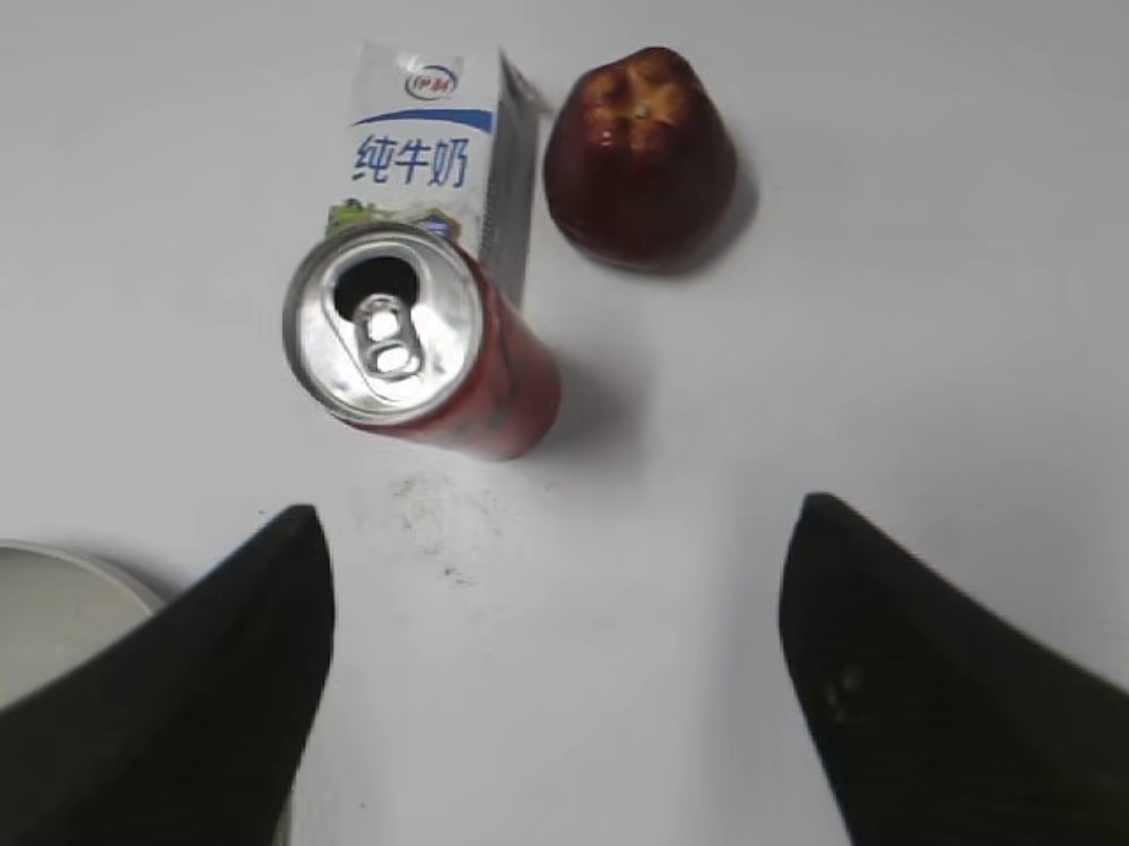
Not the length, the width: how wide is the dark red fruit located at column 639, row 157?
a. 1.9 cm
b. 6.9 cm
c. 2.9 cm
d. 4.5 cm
b.
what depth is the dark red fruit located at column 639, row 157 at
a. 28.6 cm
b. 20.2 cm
a.
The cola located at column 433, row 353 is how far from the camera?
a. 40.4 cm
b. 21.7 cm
b.
